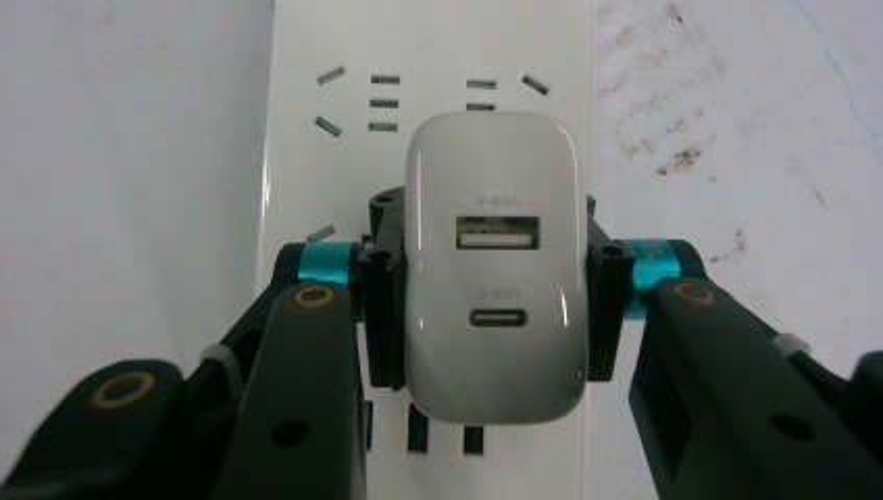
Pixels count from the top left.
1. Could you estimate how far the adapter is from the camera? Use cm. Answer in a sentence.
The camera is 8.2 cm from the adapter.
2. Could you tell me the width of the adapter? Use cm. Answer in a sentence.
I'd say 3.2 cm.
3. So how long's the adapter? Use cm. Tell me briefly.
around 5.6 cm
